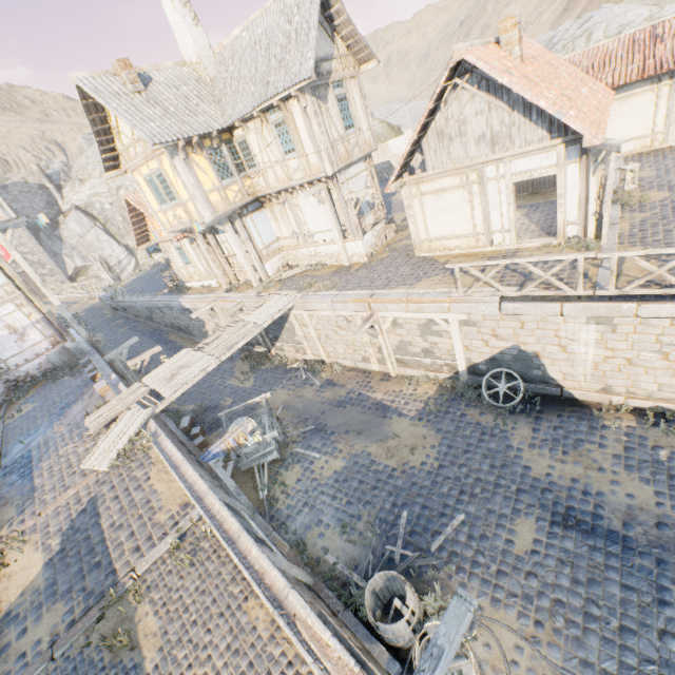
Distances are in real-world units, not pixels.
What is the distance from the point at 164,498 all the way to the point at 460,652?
6.59m

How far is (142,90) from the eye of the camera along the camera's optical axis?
43.3 ft

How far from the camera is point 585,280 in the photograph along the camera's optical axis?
891cm

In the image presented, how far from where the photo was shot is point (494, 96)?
952 cm

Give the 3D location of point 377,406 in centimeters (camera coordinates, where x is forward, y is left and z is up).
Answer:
(1237, -145, -253)

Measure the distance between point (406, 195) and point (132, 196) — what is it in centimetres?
1516

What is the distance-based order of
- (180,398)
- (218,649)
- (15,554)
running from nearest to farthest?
(218,649) < (15,554) < (180,398)

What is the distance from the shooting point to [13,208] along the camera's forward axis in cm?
4291

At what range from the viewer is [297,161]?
13.9m

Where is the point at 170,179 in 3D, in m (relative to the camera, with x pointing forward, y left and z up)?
(14.02, 6.95, 6.55)

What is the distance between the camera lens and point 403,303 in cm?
1119

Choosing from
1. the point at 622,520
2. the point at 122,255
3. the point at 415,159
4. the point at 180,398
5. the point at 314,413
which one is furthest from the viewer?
the point at 122,255

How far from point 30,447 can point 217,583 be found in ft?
34.7

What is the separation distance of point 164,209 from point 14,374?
11.2 meters

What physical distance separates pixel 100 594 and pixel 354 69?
18677 millimetres

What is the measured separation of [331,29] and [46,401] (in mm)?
19256

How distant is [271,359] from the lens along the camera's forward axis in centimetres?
1759

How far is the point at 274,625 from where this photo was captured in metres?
4.80

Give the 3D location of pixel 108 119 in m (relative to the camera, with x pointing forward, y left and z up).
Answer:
(13.78, 9.37, 8.89)

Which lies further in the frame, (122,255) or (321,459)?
(122,255)

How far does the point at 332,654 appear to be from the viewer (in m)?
4.30

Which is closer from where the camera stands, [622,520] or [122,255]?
[622,520]

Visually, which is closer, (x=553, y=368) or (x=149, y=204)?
(x=553, y=368)
